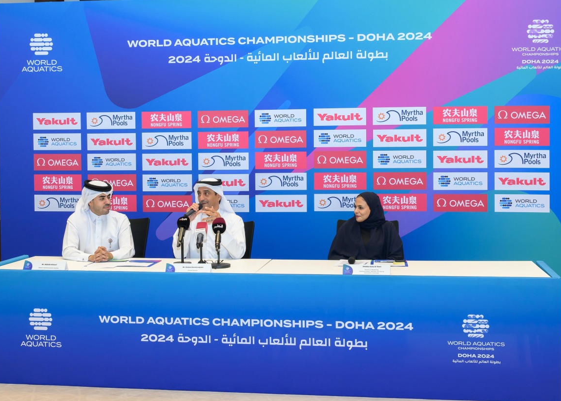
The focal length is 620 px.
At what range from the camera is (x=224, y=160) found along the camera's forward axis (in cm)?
536

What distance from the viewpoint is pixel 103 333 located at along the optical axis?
358cm

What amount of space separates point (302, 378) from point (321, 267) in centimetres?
66

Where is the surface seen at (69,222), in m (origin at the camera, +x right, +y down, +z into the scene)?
(-1.52, 0.16, 4.43)

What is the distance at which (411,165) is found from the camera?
17.0 ft

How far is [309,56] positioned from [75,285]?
2750 mm

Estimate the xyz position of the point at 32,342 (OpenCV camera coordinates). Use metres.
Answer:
(-1.47, 0.84, 3.65)

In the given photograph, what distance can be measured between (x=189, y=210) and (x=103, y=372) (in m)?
1.09

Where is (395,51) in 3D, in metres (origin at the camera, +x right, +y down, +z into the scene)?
(0.96, -1.24, 5.11)

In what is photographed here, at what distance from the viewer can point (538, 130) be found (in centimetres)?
500

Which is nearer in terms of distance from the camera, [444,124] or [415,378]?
[415,378]

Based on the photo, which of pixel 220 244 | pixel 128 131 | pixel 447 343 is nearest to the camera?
pixel 447 343

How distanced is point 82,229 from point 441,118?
2979mm

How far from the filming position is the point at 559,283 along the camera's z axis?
3.26 meters

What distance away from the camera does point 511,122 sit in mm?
5019

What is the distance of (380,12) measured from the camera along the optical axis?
511 cm

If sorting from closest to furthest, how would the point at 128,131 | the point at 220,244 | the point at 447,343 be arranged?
the point at 447,343 < the point at 220,244 < the point at 128,131

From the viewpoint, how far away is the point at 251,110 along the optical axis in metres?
5.31

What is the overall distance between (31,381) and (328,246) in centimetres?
259

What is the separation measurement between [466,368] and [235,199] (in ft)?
8.65

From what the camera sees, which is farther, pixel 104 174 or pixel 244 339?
pixel 104 174

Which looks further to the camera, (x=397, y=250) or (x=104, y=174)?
(x=104, y=174)

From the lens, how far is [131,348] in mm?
3573
